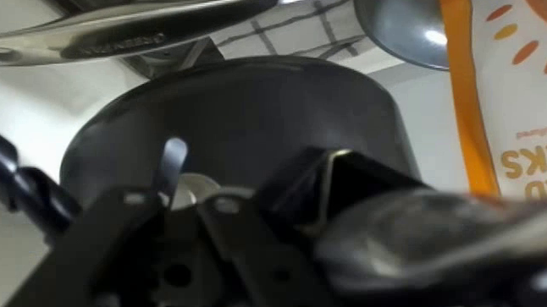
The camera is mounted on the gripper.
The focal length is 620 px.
### By how much does the camera's distance to pixel <30, 154> exceed its distance to pixel <46, 277> in cm?
41.6 cm

### the depth at pixel <171, 254> in cm?
12.4 cm

### Is pixel <191, 221> nearer to the camera than pixel <112, 254>, or the other way round?
Pixel <112, 254>

### Depth-wise, which is further back, pixel <215, 280> or pixel <30, 79>?
Pixel <30, 79>

### Checking: how far is pixel <112, 254> from pixel <215, 280> in cm?
2.1 cm

